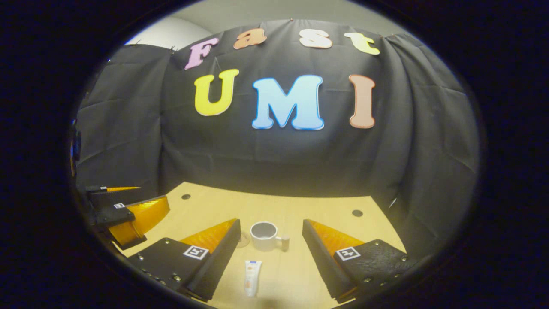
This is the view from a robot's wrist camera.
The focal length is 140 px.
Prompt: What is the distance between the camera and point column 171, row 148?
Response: 816 millimeters

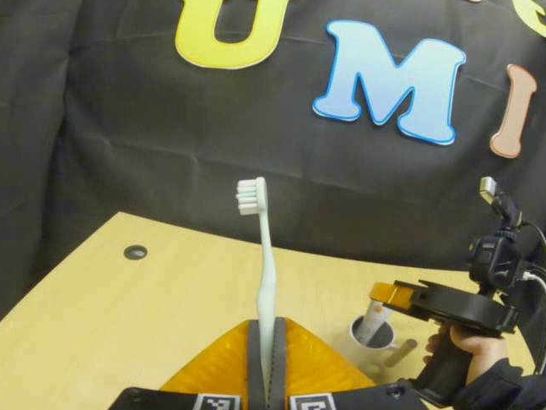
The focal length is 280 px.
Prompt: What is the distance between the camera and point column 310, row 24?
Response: 570 millimeters

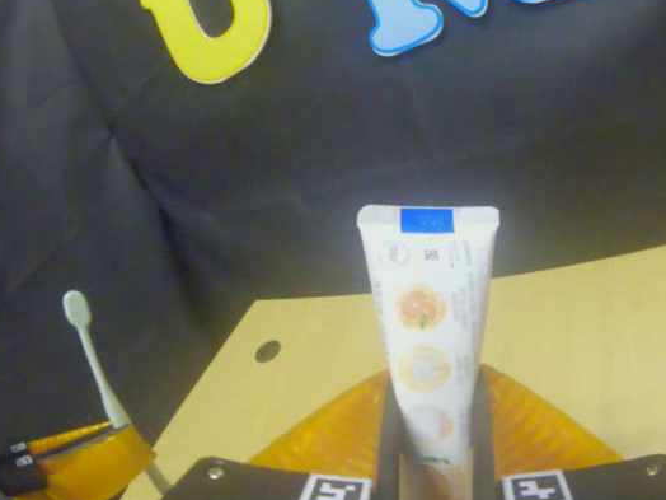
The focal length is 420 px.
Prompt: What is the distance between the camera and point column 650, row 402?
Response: 271 millimeters

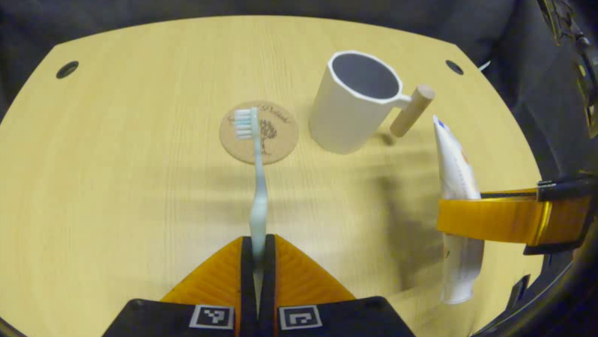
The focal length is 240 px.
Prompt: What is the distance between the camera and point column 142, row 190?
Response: 206 millimeters

